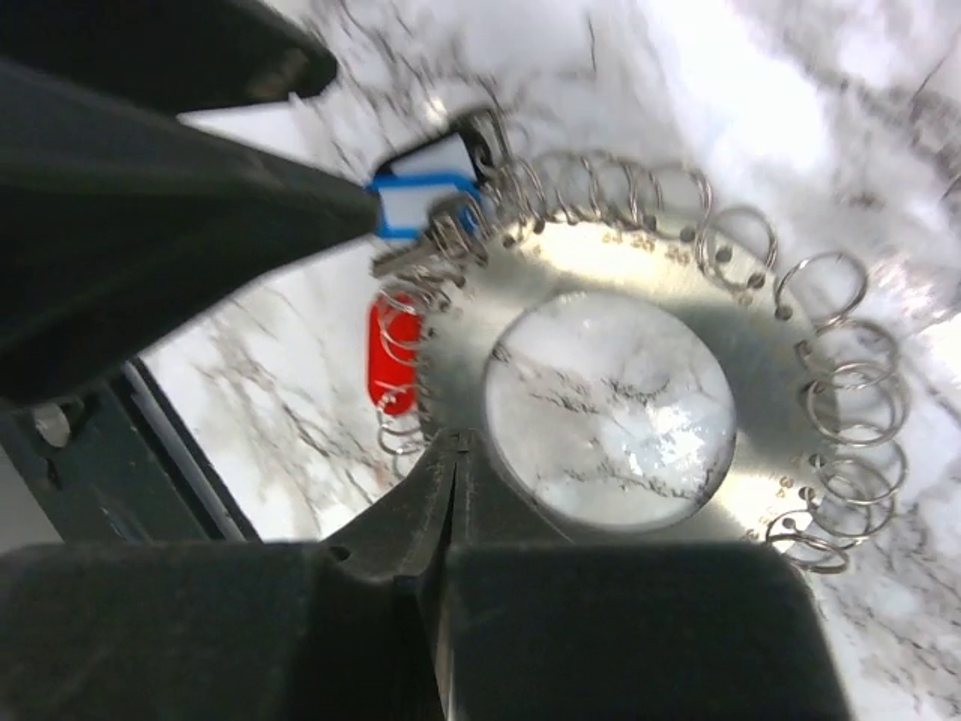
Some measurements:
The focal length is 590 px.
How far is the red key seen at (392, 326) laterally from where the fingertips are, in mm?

28mm to the left

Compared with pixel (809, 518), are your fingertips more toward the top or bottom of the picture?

Top

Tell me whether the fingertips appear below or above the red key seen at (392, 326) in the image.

Below

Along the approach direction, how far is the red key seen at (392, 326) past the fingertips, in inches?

Around 2.9in

